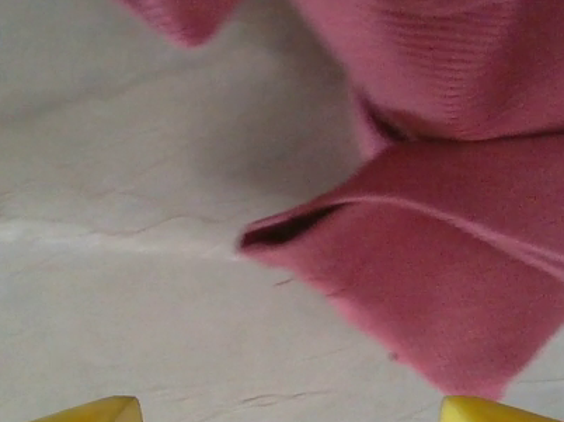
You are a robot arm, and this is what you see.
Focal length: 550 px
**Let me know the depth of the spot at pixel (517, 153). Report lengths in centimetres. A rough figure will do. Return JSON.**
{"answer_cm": 12}

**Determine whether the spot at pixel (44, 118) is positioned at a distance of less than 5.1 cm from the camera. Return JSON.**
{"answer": false}

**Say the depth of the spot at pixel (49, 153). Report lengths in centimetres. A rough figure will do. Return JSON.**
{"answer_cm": 12}

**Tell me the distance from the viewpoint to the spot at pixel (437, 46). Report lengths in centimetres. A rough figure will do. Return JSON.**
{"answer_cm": 10}

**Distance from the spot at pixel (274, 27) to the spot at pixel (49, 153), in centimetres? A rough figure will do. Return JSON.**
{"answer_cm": 6}

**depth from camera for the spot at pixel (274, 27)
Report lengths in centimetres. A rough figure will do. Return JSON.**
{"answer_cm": 13}

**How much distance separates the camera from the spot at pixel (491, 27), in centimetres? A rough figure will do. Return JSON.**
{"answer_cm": 10}

